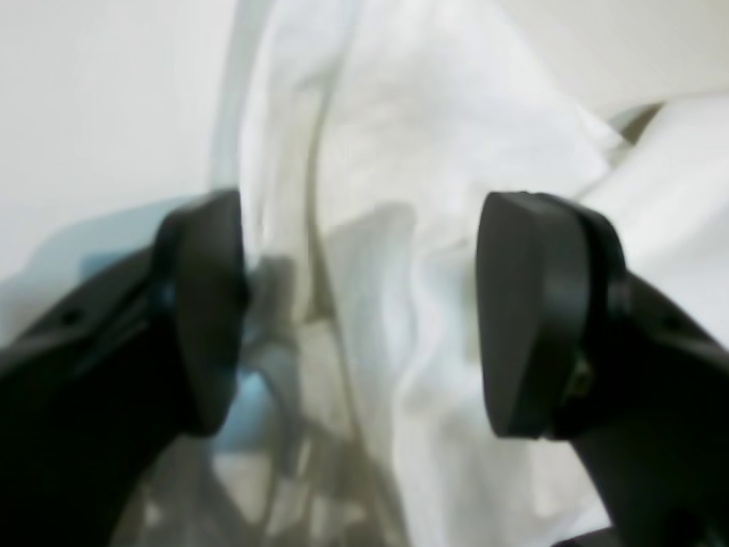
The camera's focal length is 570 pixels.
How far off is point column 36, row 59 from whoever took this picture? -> Roughly 0.098m.
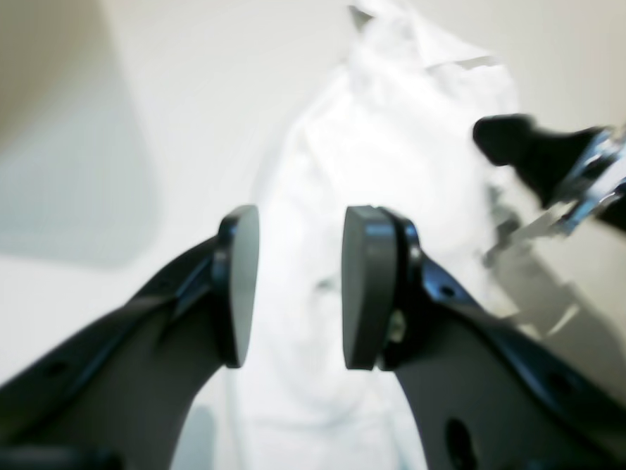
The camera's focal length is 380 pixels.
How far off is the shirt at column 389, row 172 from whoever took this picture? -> Roughly 0.370m.
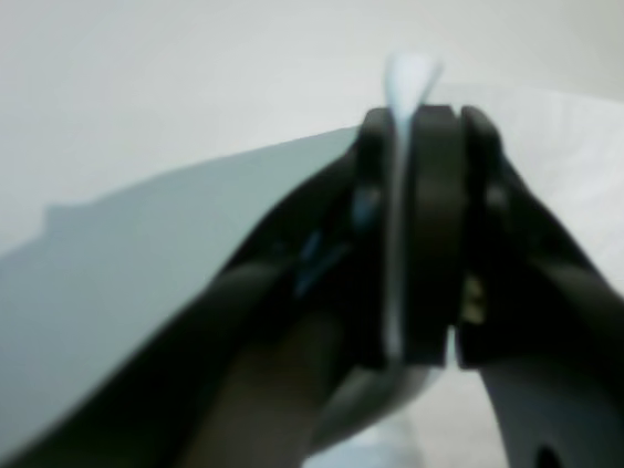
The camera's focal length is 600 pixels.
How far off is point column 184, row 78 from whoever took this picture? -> Roughly 0.227m.
